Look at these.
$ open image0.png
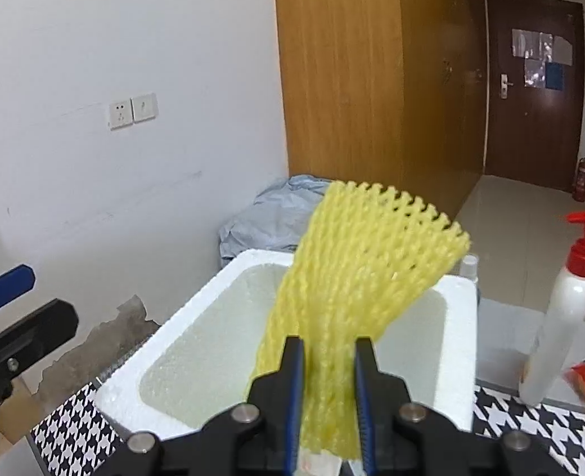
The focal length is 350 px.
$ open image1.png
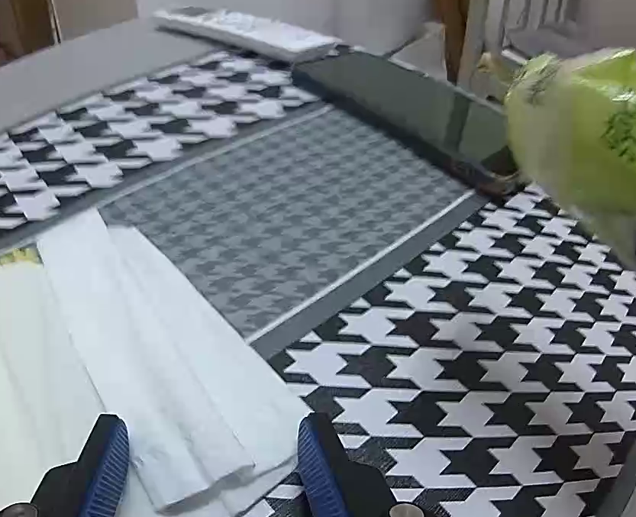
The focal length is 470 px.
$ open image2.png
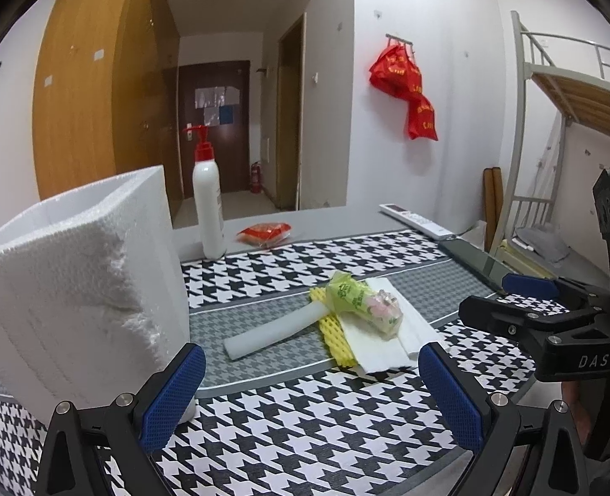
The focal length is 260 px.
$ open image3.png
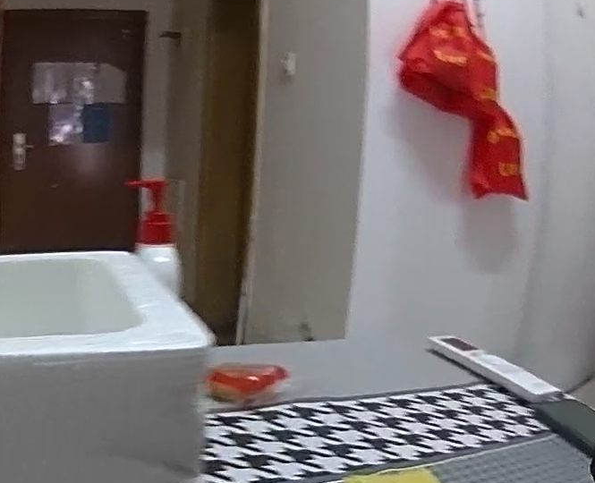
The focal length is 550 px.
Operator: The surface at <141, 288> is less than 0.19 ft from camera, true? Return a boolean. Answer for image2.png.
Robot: false
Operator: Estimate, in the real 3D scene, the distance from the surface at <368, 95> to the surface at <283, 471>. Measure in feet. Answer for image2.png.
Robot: about 5.0 ft
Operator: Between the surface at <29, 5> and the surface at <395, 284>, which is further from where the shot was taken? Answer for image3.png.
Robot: the surface at <29, 5>
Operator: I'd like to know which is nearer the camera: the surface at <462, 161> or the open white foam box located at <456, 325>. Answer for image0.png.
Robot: the open white foam box located at <456, 325>
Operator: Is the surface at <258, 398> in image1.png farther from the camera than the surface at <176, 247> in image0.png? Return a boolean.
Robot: false
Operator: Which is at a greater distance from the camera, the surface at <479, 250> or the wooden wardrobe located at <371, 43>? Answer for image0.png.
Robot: the surface at <479, 250>
